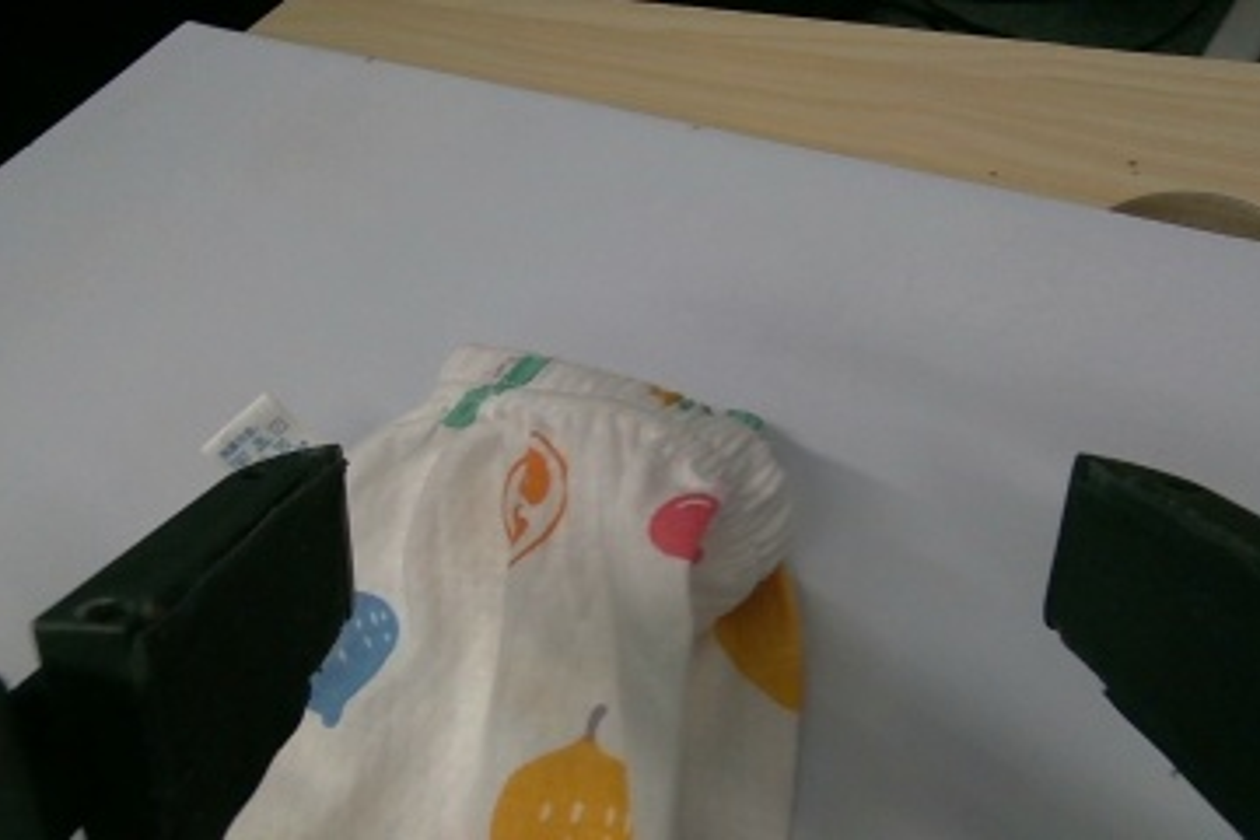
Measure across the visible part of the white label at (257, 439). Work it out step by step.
Real size ≈ 2.0 cm
Opposite edges: (225, 467), (289, 413)
Size in pixels = sqrt((289 - 225)^2 + (467 - 413)^2) = 84 px
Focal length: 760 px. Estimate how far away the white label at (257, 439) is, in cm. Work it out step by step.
Depth = focal length * real size / size in pixels = 760 * 2.0 / 84 = 18.1 cm
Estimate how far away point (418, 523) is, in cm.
16.6
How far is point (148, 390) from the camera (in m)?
0.272
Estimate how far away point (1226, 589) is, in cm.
6.8
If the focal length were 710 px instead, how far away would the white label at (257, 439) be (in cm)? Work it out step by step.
Depth = focal length * real size / size in pixels = 710 * 2.0 / 84 = 16.9 cm
